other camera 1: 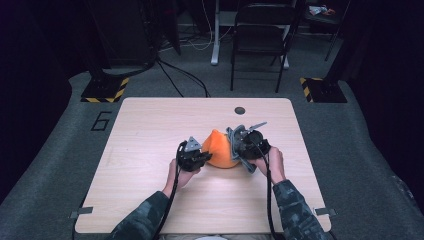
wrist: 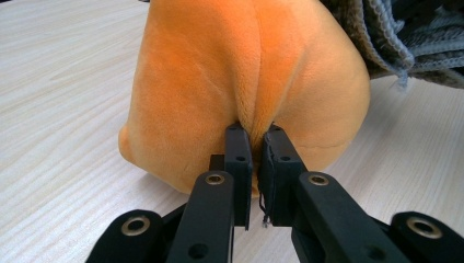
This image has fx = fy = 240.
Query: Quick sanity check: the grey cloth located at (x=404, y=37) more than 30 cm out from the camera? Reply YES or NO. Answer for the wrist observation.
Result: NO
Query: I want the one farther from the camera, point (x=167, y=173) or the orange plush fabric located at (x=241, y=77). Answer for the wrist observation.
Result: point (x=167, y=173)
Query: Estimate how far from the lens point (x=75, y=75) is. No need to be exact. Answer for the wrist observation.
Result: 22 cm
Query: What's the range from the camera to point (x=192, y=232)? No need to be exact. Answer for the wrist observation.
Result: 5 cm
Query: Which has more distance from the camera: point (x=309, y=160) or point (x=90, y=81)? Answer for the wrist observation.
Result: point (x=90, y=81)
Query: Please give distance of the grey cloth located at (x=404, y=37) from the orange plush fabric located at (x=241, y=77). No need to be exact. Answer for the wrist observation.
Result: 12 cm
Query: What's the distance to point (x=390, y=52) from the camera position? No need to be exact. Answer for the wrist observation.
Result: 14 cm
